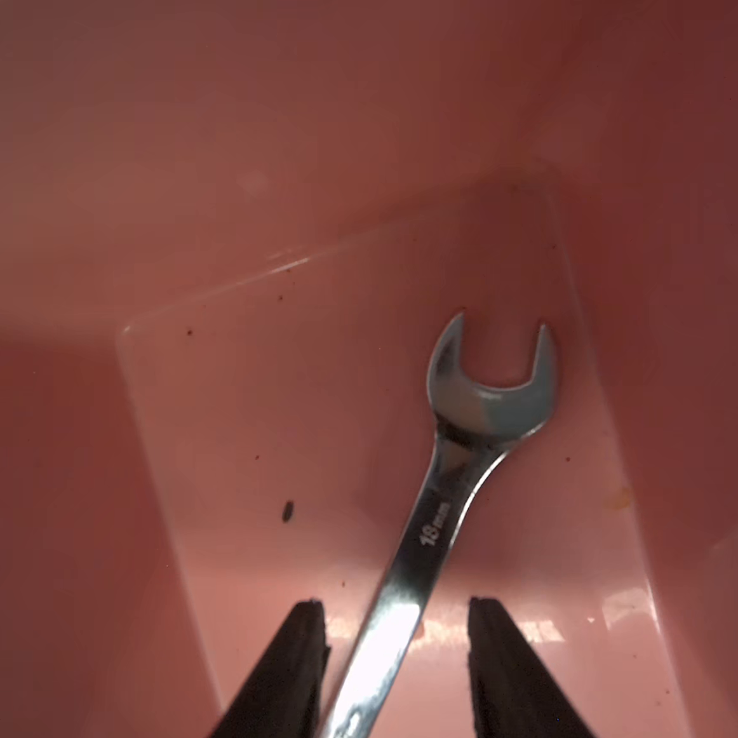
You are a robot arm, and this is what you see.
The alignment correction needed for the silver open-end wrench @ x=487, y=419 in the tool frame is 3 cm right and 2 cm up.
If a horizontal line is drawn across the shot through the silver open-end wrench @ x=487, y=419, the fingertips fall below it.
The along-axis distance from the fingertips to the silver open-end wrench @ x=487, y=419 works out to 5 cm.
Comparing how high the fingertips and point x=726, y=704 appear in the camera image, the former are higher.
